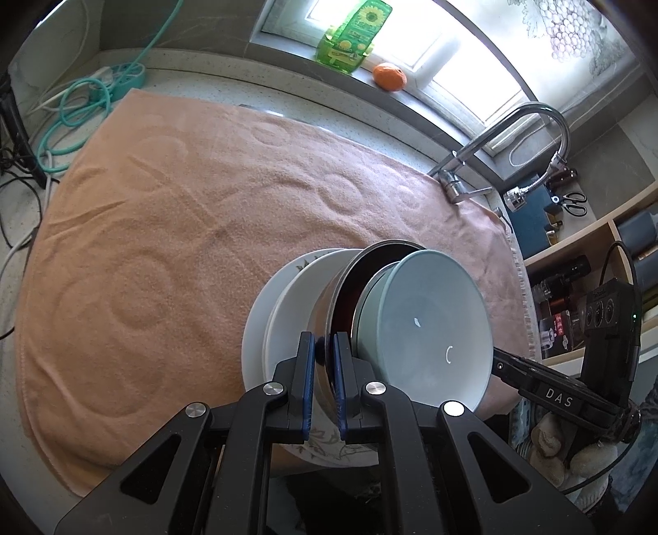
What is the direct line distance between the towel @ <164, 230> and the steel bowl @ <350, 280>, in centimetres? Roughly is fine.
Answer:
18 centimetres
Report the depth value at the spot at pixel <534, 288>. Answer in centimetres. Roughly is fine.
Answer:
54 centimetres
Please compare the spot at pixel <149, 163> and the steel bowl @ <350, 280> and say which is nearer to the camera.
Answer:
The steel bowl @ <350, 280>
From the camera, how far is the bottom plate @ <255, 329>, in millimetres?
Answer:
181 millimetres
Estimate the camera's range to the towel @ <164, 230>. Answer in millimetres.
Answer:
197 millimetres
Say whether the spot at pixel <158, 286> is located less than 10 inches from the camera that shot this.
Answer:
Yes
